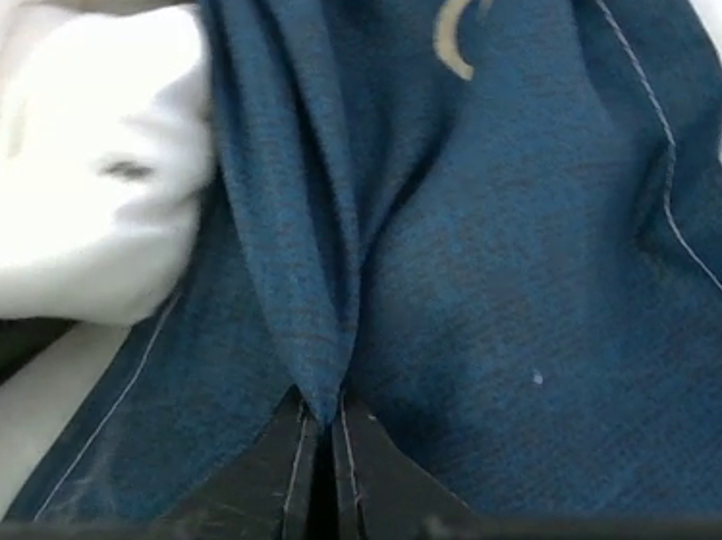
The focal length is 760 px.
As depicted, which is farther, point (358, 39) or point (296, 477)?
point (358, 39)

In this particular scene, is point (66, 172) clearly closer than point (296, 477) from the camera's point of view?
No

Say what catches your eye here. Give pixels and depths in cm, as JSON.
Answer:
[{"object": "pillow", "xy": [45, 205], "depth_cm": 14.5}, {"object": "pillowcase", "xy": [526, 263], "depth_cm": 15.9}]

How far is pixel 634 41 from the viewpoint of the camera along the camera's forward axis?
193 millimetres

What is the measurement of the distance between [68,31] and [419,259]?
0.279 ft

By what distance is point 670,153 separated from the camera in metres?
0.185

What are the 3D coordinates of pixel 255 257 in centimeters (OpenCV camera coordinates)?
(-2.1, -0.2, 14.8)

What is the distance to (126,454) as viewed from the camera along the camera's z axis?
6.45 inches

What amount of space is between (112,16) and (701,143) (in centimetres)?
14.2

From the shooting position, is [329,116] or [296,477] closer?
[296,477]

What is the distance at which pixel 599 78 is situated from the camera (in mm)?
189

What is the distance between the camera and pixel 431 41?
0.608 feet

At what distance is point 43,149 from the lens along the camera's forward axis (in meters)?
0.147

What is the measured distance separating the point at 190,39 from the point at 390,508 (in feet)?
0.368

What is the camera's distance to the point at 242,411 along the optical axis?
161 mm

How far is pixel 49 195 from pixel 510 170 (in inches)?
3.74

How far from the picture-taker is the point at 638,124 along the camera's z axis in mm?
184

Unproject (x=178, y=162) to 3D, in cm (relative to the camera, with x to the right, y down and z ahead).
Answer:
(-3.8, -2.2, 15.5)
